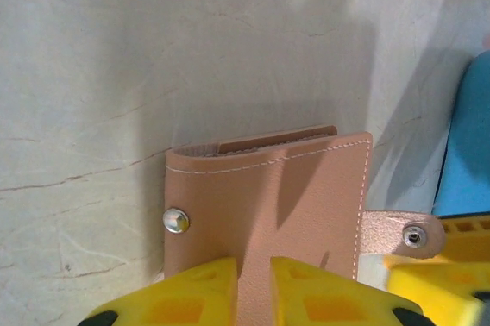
In 3D, how far are the fingertips from the blue tray @ column 487, row 137? Round it. Tell me briefly. That's about 21 cm.
What is the distance that the fingertips are from the leather @ column 267, row 197? Round it. Tell me briefly. Roughly 2 cm.
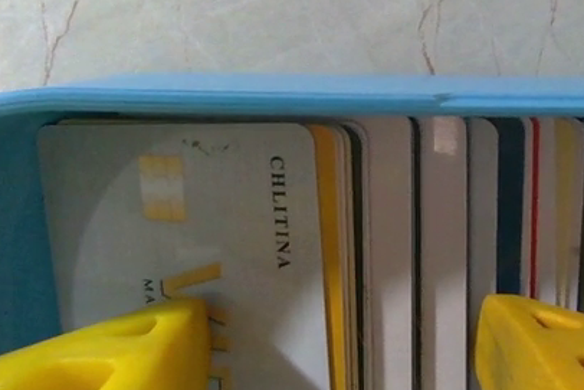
In 3D, how far are the fingertips from the credit cards @ column 171, row 232? Round it. Tell me briefly. That's about 3 cm.
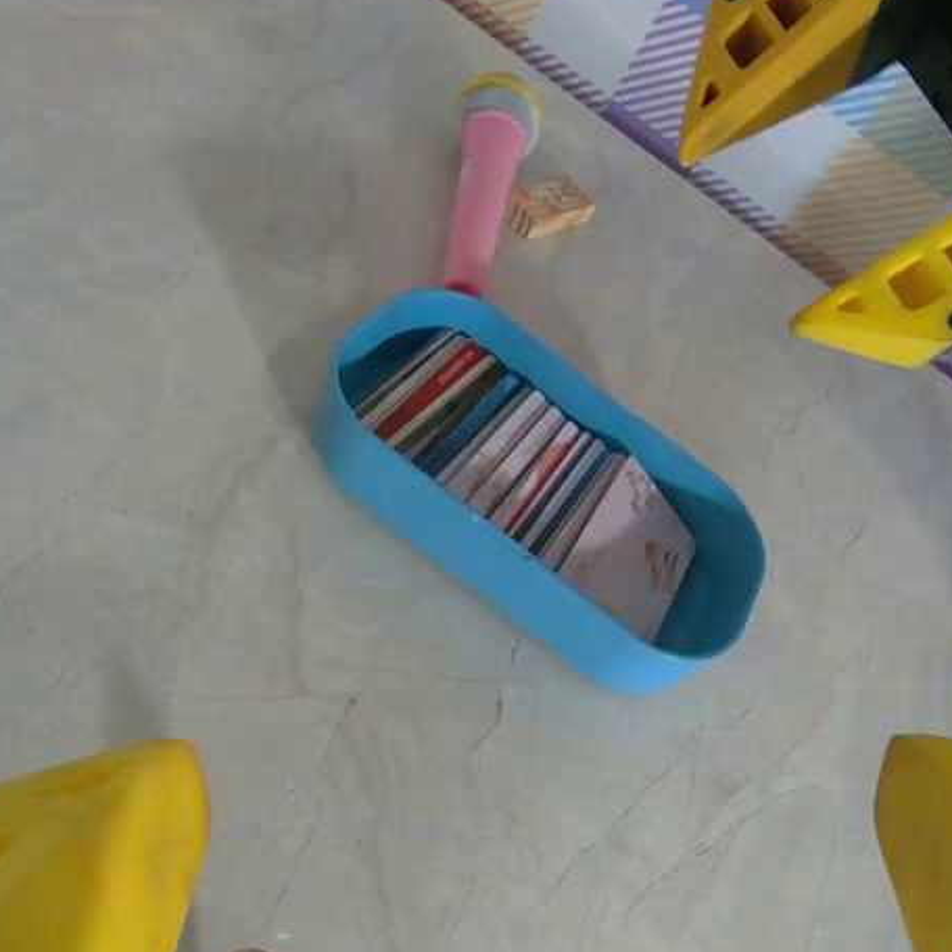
In 3D, how far are the fingertips from the cards @ column 504, row 451? Round it. Tell me briefly. That's about 25 cm.
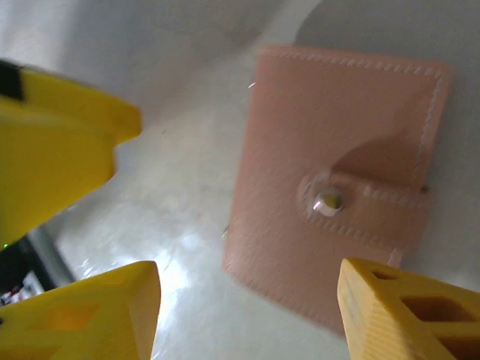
In 3D, how far are the fingertips from the holder @ column 345, row 183? Round it. Tell me briefly. That's about 5 cm.
